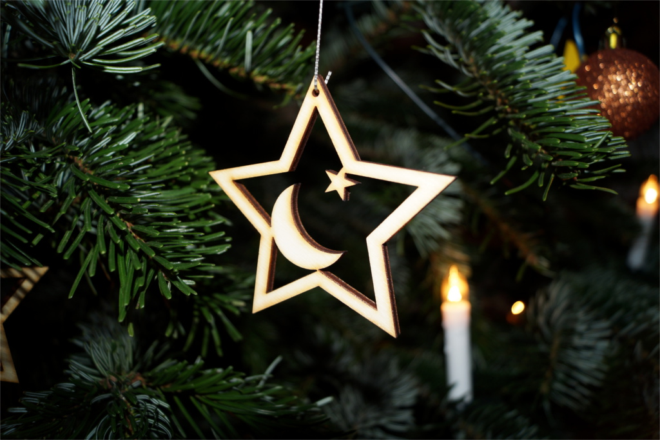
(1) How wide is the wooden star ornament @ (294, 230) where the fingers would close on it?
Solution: Roughly 79 mm
